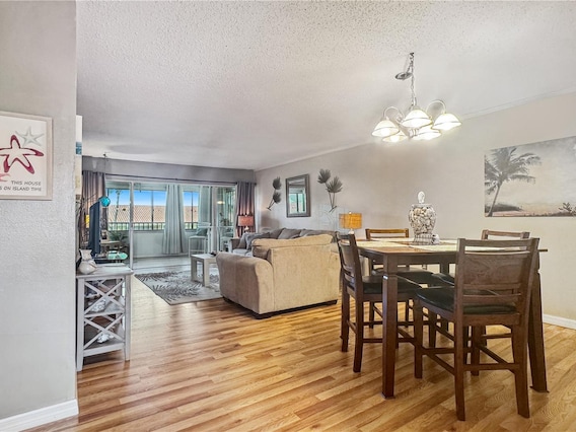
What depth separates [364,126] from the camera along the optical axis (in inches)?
173

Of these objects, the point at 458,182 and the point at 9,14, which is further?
the point at 458,182

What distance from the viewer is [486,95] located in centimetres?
332

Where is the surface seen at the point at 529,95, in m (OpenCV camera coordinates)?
(2.50, -1.24, 3.33)

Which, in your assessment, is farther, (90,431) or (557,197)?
(557,197)

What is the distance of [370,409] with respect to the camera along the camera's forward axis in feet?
5.90

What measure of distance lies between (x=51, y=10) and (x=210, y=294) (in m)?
3.57

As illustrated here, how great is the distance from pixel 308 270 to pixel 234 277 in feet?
2.88

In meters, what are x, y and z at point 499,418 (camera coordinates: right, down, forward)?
(1.13, 1.08, 1.72)

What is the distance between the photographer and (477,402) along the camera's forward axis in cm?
189

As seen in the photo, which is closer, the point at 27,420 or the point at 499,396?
the point at 27,420

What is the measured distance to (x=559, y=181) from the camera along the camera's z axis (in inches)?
126

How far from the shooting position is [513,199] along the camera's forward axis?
3525mm

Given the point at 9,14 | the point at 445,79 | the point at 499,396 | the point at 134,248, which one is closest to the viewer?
the point at 9,14

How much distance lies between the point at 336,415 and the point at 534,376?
4.28ft

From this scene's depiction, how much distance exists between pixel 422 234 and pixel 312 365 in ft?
4.26

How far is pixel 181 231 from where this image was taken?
796 cm

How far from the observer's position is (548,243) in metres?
3.32

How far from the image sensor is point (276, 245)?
11.5ft

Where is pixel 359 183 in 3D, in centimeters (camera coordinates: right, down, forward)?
(121, -56, 542)

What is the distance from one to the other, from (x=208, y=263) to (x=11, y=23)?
3.83 m

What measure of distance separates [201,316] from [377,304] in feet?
7.38

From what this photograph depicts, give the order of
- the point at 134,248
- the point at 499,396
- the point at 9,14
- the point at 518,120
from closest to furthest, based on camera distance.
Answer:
the point at 9,14 < the point at 499,396 < the point at 518,120 < the point at 134,248
